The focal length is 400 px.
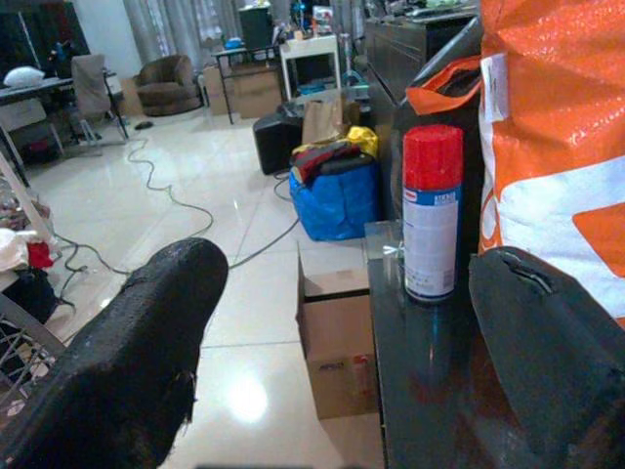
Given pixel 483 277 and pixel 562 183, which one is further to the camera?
pixel 562 183

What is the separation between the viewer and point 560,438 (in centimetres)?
6.5

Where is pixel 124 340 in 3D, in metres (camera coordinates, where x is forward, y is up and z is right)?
(0.062, -0.017, -0.030)

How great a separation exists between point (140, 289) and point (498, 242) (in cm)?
34.5

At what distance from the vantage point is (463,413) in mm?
351

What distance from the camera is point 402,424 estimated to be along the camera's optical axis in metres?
0.355

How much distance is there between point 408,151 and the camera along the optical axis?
407mm

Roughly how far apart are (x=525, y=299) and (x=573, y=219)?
9.60 inches

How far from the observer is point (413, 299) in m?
0.485

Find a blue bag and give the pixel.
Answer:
(337, 195)

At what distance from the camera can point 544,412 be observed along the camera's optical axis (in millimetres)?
70

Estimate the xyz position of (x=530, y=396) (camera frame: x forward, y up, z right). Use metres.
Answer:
(0.074, -0.030, 0.041)

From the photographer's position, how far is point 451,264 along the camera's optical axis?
44.7 centimetres

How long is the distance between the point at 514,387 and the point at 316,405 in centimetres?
113.5

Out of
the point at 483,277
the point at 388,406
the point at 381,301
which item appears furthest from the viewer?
the point at 381,301

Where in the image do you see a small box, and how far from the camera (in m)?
[337,342], 1.050 m

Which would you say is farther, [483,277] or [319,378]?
[319,378]

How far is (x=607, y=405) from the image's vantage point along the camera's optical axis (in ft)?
0.194

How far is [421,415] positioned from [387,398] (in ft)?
0.120
